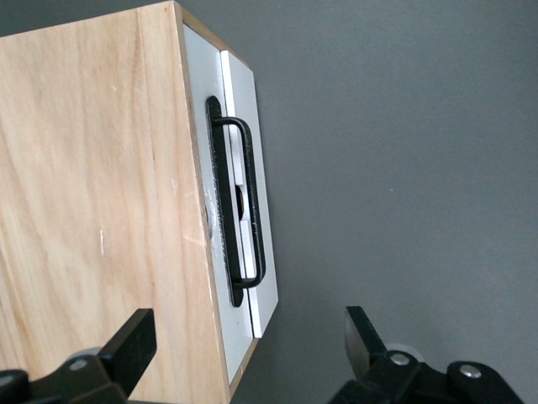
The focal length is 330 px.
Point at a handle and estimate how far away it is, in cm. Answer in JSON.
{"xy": [217, 121], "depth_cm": 29.8}
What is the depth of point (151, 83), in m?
0.257
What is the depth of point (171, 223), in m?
0.273
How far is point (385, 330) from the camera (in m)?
0.465
